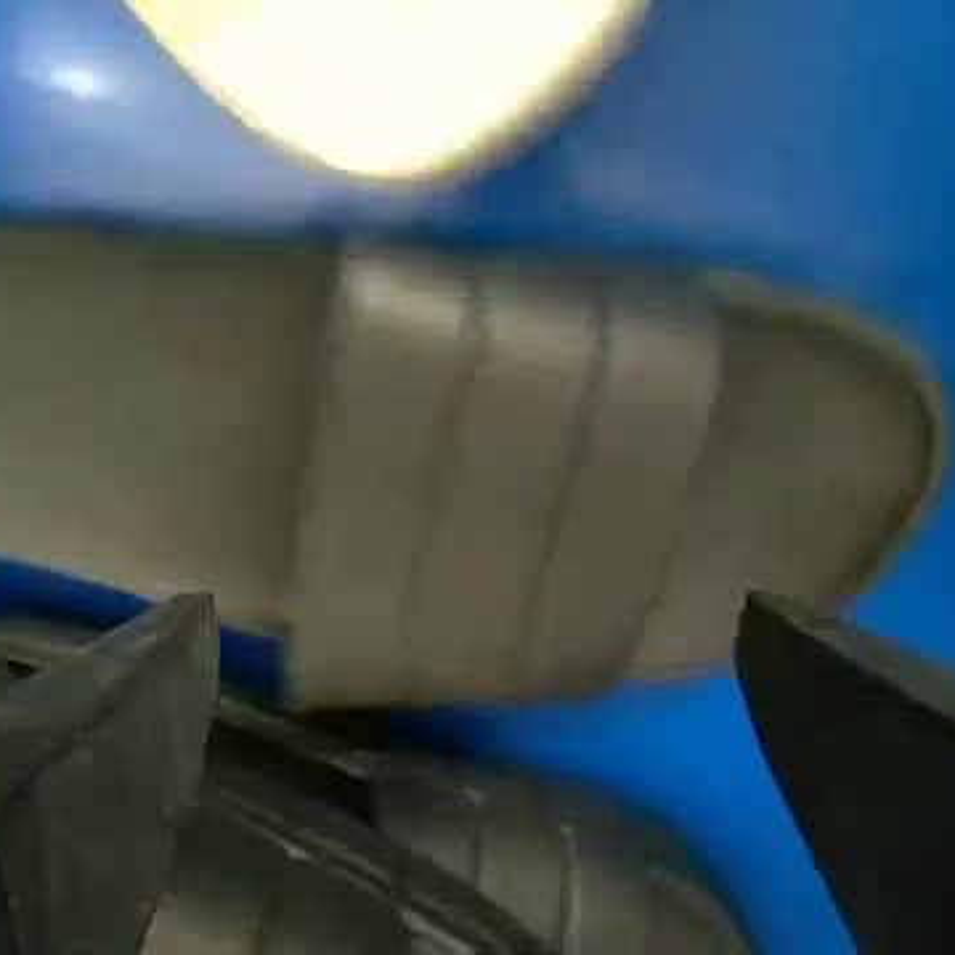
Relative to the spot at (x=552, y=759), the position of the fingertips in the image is higher.
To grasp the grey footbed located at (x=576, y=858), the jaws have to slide right.
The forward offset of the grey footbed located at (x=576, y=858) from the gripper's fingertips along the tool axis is 6.6 cm.
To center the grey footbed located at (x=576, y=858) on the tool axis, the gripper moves 3.1 cm right and 10.3 cm down.
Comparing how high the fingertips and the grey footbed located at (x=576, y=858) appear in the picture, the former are higher.
